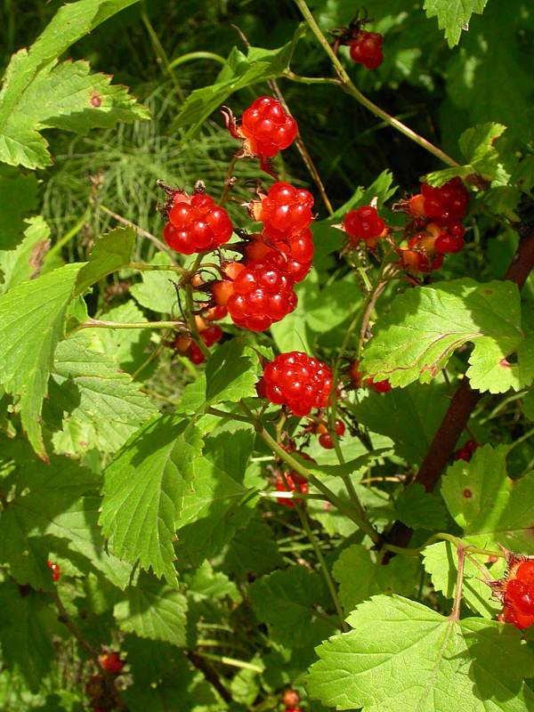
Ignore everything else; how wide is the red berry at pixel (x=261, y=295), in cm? 1.7
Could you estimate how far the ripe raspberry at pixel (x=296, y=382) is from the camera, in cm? 26.1
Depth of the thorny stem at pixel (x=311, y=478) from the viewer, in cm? 28.4
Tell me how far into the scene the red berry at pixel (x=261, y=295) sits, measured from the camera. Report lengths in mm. 242
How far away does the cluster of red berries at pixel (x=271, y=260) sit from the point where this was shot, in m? 0.246
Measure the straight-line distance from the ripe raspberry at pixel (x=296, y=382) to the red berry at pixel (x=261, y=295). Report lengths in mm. 28
